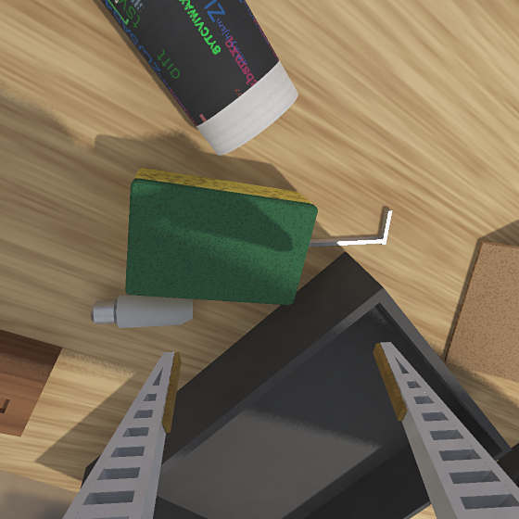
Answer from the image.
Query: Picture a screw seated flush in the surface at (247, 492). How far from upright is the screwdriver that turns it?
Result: approximately 0 degrees
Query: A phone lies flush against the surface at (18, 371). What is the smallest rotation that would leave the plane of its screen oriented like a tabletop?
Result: approximately 0 degrees
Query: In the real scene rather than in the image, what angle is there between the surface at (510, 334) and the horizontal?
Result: approximately 36 degrees
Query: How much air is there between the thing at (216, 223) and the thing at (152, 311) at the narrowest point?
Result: approximately 1 centimetre
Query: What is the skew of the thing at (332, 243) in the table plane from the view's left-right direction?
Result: approximately 2 degrees
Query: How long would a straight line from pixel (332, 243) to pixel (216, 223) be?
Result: approximately 8 centimetres
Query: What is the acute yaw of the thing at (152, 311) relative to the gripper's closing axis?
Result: approximately 5 degrees
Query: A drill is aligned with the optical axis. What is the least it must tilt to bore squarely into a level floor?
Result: approximately 27 degrees
